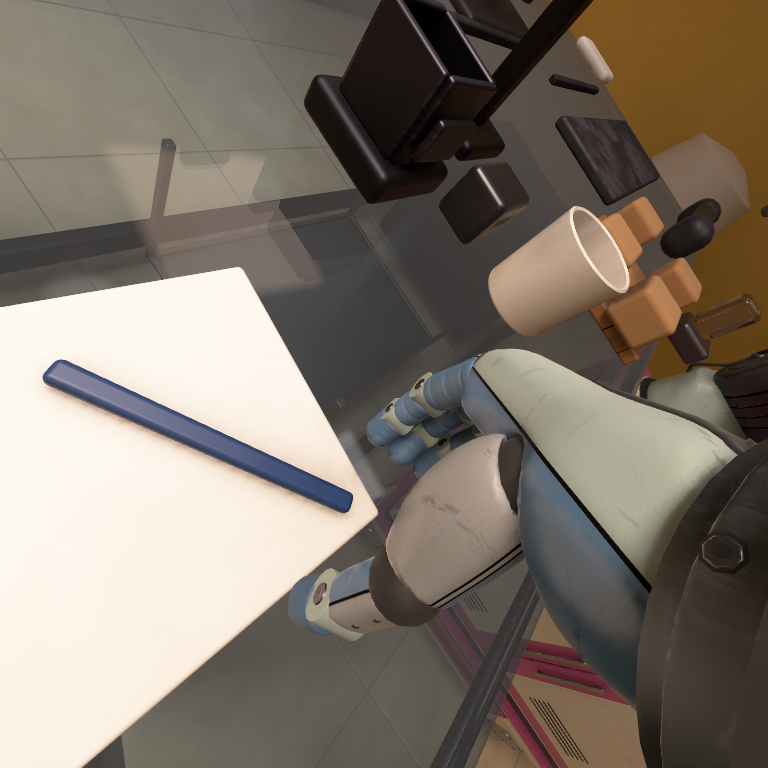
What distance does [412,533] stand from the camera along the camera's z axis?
8.0 cm

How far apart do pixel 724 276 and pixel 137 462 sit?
254.1 cm

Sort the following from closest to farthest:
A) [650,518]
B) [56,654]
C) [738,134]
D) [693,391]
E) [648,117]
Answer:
1. [650,518]
2. [56,654]
3. [693,391]
4. [738,134]
5. [648,117]

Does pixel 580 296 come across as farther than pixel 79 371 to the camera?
Yes

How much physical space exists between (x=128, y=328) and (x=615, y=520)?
0.19 meters

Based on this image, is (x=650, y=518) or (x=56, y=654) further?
(x=56, y=654)

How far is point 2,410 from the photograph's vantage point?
0.14 metres

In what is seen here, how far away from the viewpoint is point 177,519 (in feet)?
0.52

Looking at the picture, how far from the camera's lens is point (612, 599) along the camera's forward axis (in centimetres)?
4.9

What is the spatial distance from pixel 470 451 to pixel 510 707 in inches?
44.92

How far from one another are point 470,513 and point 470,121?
320 millimetres

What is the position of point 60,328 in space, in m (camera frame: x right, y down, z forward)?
(-0.133, -0.023, 0.158)

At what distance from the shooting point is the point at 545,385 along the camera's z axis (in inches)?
3.24

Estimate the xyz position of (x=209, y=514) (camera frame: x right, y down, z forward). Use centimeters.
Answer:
(-7.5, 5.6, 16.5)

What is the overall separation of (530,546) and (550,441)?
0.71 inches

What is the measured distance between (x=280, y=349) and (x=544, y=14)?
0.41m

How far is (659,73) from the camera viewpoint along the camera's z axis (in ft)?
5.68

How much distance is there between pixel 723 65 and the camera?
1.61 metres

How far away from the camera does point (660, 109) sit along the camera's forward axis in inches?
69.99

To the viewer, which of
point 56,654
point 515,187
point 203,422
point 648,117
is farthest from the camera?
point 648,117

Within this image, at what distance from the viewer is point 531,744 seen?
2.943ft

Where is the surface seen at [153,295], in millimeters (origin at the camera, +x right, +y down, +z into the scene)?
(-110, -42, 183)

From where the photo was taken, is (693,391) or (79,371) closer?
(79,371)
